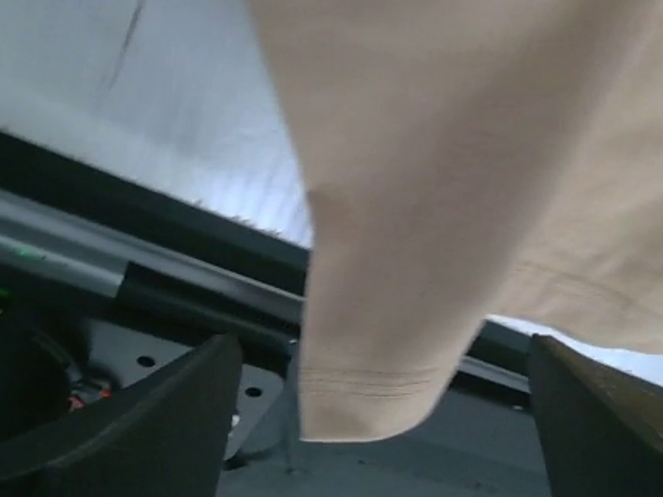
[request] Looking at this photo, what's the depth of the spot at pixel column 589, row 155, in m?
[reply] The camera is 0.168 meters from the spot at pixel column 589, row 155.
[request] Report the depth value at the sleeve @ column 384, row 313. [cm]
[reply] 19.5 centimeters from the camera.
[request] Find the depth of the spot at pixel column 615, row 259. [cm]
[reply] About 19.4 centimeters.
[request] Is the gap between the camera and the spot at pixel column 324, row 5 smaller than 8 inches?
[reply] Yep.
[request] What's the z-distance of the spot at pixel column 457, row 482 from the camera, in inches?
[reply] Close to 11.3 inches.
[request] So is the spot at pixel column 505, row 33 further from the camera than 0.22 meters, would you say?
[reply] Nope.
